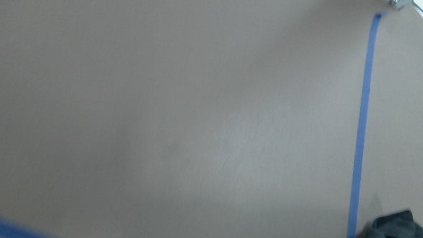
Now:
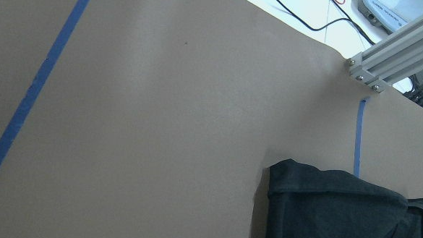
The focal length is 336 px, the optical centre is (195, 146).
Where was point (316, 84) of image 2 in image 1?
out of view
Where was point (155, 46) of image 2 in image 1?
out of view
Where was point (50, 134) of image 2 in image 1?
out of view
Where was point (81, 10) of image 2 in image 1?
out of view
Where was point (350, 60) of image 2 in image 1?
out of view
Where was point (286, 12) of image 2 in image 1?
out of view
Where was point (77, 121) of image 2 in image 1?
out of view
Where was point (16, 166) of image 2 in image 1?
out of view
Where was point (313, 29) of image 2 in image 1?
out of view
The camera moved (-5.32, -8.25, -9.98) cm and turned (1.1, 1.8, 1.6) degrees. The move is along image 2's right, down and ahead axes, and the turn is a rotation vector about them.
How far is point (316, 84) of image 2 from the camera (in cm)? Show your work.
In image 1: out of view, so can't triangulate
Depth by eye ≈ 47.2 cm
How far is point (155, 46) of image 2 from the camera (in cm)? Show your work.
In image 1: out of view, so can't triangulate
Depth by eye ≈ 38.0 cm
